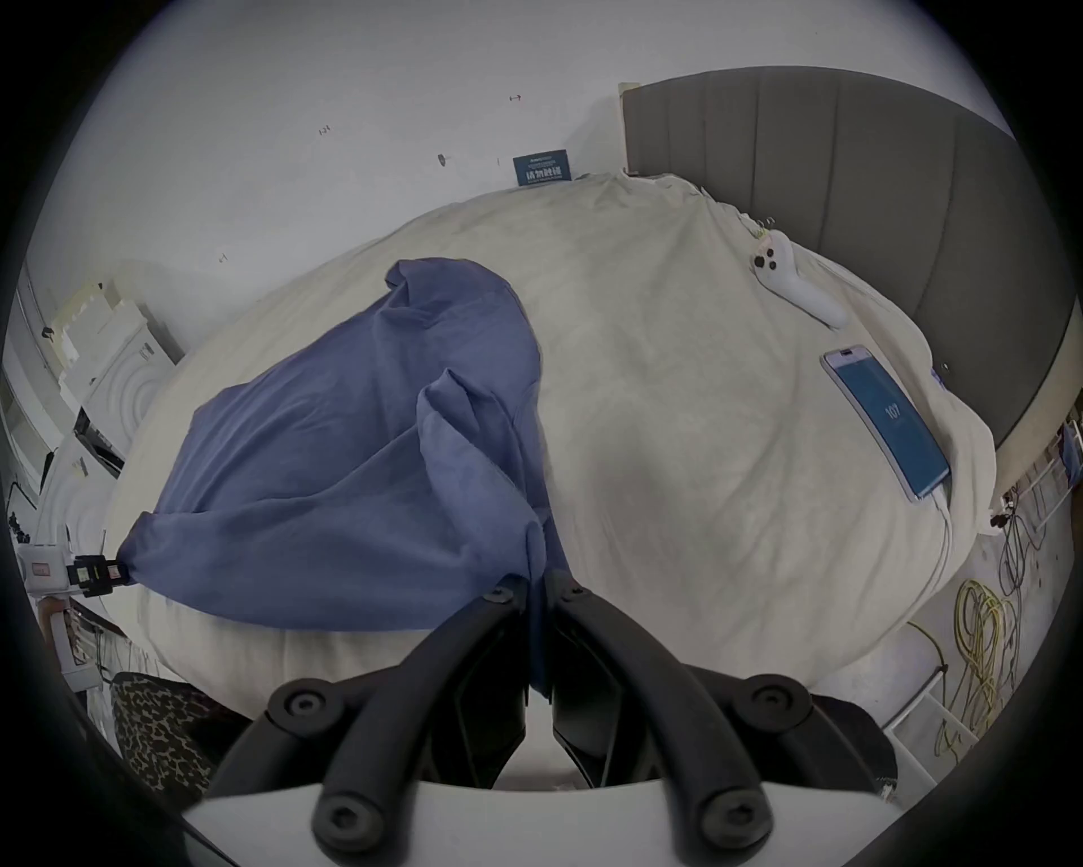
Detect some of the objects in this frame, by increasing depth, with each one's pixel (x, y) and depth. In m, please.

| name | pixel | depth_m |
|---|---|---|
| white game controller | [773, 264] | 0.261 |
| dark blue box | [545, 167] | 0.826 |

